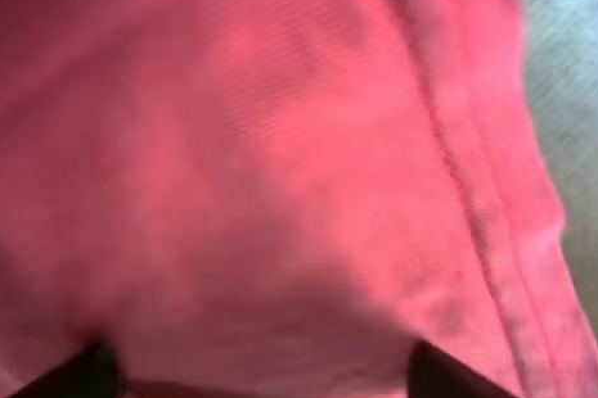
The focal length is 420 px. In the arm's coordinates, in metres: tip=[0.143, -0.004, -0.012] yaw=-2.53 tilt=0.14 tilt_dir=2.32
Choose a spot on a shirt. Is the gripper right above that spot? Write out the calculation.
Shirt: pixel (241, 176)
Going straight down, the gripper lands at: (260, 360)
Error right in the image ~ -0.003 m
Error up in the image ~ 0.048 m
Image right, in the arm's axes = (cos(yaw), sin(yaw)) = (cos(-2.53), sin(-2.53)) = (-0.819, -0.574)
Image up, in the arm's axes = (-sin(yaw), cos(yaw)) = (0.574, -0.819)
Move = error right * image right + error up * image up = -0.003 * (-0.819, -0.574) + 0.048 * (0.574, -0.819) = (0.030, -0.038) m
Goal = tip + move = (0.143, -0.004) + (0.030, -0.038) = (0.173, -0.042) m
Distance to move = sqrt(0.030**2 + (-0.038)**2) = 0.048 m
Lined up (within 0.02 m)? 0.048 >= 0.02, so no
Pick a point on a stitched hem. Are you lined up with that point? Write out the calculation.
Stitched hem: pixel (497, 242)
Going straight down, the gripper lands at: (260, 360)
Error right in the image ~ 0.045 m
Error up in the image ~ 0.033 m
Image right, in the arm's axes = (cos(yaw), sin(yaw)) = (cos(-2.53), sin(-2.53)) = (-0.819, -0.574)
Image up, in the arm's axes = (-sin(yaw), cos(yaw)) = (0.574, -0.819)
Move = error right * image right + error up * image up = 0.045 * (-0.819, -0.574) + 0.033 * (0.574, -0.819) = (-0.018, -0.053) m
Goal = tip + move = (0.143, -0.004) + (-0.018, -0.053) = (0.125, -0.057) m
Distance to move = sqrt((-0.018)**2 + (-0.053)**2) = 0.056 m
Lined up (within 0.02 m)? 0.056 >= 0.02, so no
